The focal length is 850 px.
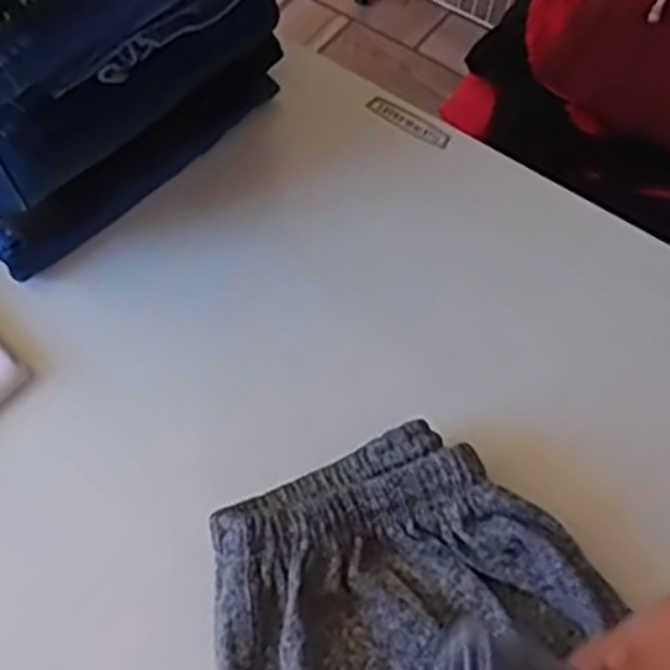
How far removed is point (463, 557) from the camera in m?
0.53

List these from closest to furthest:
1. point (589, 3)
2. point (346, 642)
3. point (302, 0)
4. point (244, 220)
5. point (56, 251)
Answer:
point (346, 642)
point (56, 251)
point (244, 220)
point (589, 3)
point (302, 0)

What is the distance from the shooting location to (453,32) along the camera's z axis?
5.666ft

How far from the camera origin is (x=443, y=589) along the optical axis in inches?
20.84

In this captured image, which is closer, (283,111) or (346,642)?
(346,642)

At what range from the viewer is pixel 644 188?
1028 mm

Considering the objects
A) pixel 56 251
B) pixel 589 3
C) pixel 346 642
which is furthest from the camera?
pixel 589 3

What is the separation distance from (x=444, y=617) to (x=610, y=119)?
2.167 feet

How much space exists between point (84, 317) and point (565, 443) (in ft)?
1.46

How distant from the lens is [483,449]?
81.8 centimetres

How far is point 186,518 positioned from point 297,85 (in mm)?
414

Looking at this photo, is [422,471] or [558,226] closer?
[422,471]

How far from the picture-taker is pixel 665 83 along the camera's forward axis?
95.6 cm

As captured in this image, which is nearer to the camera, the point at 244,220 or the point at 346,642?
the point at 346,642

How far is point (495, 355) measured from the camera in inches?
30.58

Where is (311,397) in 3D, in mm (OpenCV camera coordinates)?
(-24, 58, 832)

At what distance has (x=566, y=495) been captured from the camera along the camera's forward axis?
0.80 meters

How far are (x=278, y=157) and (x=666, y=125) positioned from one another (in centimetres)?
49.0

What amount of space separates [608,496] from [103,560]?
1.479 ft

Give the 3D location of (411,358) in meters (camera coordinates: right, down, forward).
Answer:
(0.069, 0.019, 0.803)

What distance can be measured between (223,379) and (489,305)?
25.9cm

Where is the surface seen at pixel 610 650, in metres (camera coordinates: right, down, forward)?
(0.123, 0.140, 0.421)

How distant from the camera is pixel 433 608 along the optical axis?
0.53 metres
